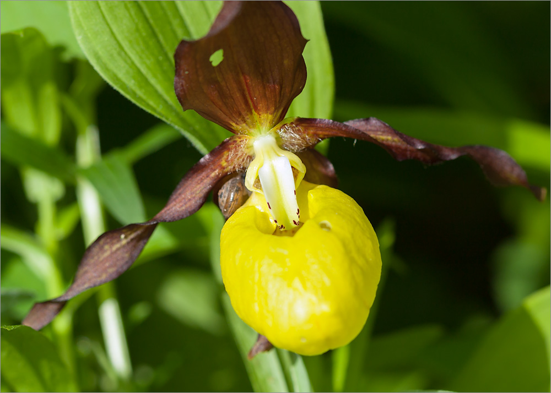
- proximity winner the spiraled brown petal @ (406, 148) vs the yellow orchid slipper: The yellow orchid slipper
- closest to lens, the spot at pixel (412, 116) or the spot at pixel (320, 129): The spot at pixel (320, 129)
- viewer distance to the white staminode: 119 mm
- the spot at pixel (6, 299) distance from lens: 135 mm
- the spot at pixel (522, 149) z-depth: 178 mm
